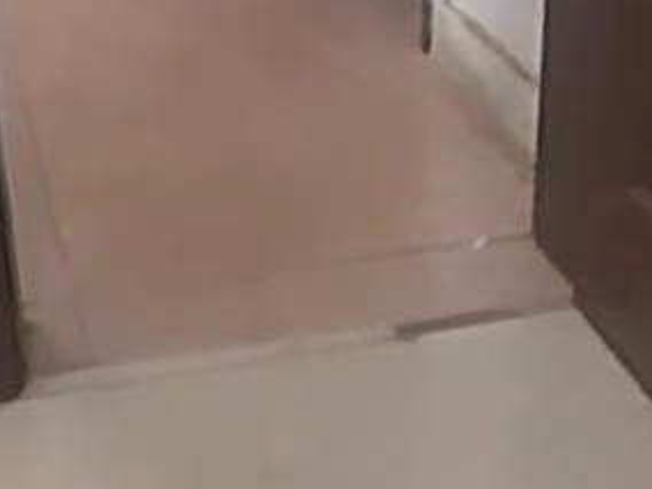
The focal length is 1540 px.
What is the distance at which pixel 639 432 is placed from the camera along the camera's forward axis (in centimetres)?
193.3

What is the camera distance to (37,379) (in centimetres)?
218.6

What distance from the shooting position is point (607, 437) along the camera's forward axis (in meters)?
1.950

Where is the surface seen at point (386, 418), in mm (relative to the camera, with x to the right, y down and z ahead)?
(82, 233, 2068)

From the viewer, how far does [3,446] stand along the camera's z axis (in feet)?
6.679

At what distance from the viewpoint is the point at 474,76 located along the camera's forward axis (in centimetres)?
292.3

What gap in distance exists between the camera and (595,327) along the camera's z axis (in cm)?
218.3

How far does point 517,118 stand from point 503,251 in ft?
0.998

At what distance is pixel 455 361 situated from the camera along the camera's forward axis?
221.3cm

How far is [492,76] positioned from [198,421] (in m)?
1.054

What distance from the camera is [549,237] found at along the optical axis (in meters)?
2.210

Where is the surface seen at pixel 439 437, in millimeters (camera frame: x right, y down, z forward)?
(149, 252, 2020)

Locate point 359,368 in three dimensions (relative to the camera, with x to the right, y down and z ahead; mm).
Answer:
(47, 175, 2186)

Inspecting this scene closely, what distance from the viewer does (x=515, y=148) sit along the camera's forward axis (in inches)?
110.89

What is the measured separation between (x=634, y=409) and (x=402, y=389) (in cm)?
32.3
